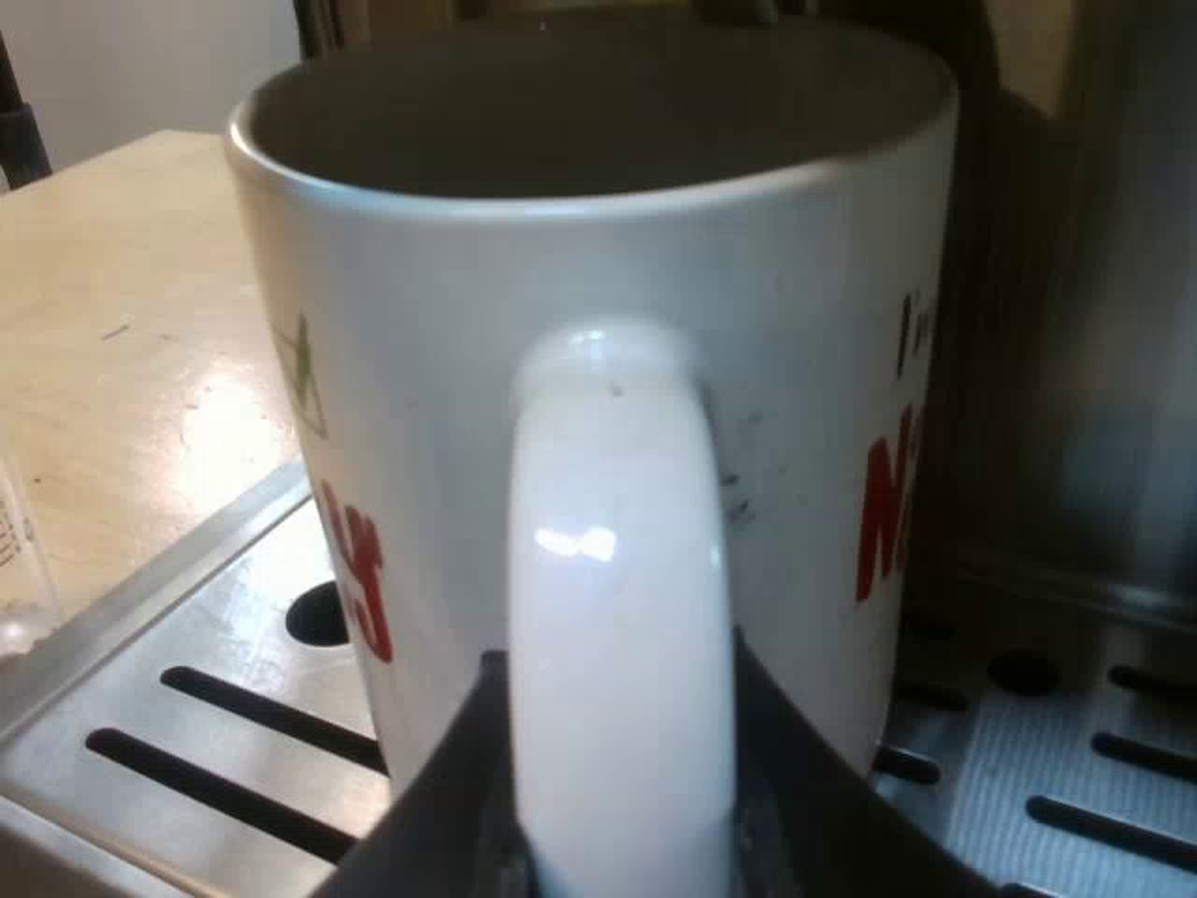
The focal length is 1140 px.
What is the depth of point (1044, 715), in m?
0.175
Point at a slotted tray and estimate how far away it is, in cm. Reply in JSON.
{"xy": [187, 728], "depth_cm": 18.1}
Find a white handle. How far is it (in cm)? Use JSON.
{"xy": [616, 618], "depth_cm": 8.2}
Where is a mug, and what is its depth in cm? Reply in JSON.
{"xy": [562, 242], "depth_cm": 10.2}
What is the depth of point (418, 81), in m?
0.151
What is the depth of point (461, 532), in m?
0.121
